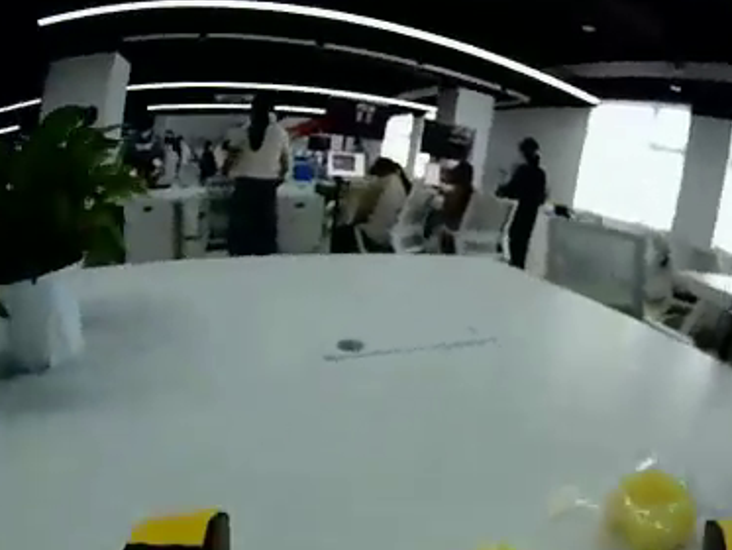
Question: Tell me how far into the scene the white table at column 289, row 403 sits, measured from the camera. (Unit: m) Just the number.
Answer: 0.42

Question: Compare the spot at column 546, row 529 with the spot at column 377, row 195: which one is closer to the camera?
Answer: spot at column 546, row 529

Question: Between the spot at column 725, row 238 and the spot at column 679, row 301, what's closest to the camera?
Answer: spot at column 679, row 301

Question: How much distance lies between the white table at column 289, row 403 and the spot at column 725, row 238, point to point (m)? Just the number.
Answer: 4.61

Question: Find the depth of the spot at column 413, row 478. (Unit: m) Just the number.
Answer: 0.32

